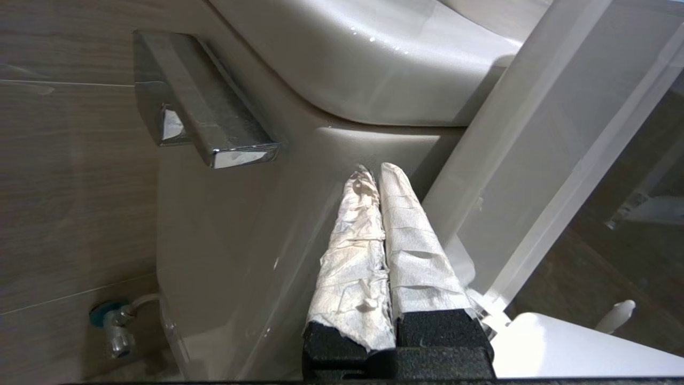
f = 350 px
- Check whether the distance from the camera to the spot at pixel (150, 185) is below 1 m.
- yes
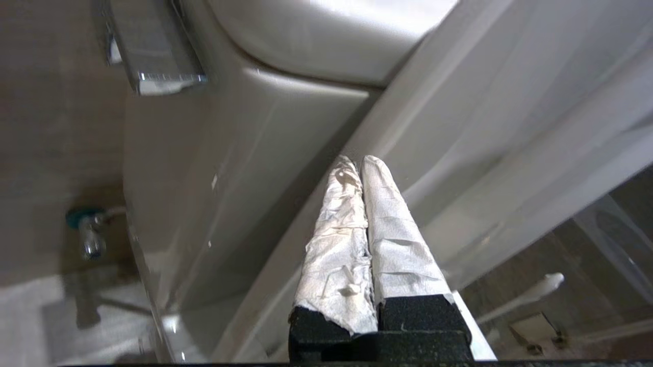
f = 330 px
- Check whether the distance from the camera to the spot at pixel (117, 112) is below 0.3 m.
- no
